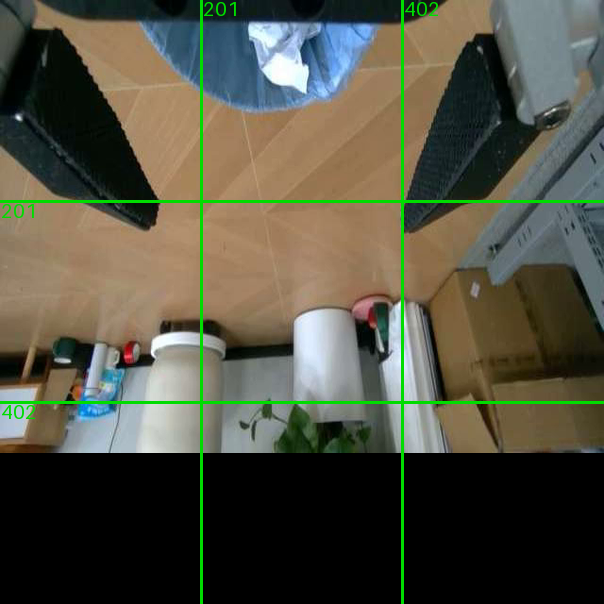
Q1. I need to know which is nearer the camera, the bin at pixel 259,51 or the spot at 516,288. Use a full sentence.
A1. Between the bin at pixel 259,51 and the spot at 516,288, the lens is nearest to the bin at pixel 259,51.

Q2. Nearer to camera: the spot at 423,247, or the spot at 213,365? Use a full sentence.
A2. Of the two, the spot at 423,247 and the spot at 213,365, the one nearest the camera is the spot at 423,247.

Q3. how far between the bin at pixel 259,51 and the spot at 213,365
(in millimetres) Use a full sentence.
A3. The distance separating the bin at pixel 259,51 and the spot at 213,365 is roughly 1453 millimetres.

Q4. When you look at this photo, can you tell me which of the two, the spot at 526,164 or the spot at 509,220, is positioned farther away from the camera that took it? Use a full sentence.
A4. Of the spot at 526,164 and the spot at 509,220, the camera is farther from the spot at 509,220.

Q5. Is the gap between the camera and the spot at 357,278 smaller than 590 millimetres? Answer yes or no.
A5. No.

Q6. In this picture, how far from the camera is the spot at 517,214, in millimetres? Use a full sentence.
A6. The distance from the camera to the spot at 517,214 is 1030 millimetres.

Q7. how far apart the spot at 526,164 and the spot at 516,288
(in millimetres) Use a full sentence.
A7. The distance from the spot at 526,164 to the spot at 516,288 is 596 millimetres.

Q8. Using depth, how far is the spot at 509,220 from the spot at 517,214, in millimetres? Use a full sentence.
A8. Measured in 3D, the distance from the spot at 509,220 to the spot at 517,214 is 35 millimetres.

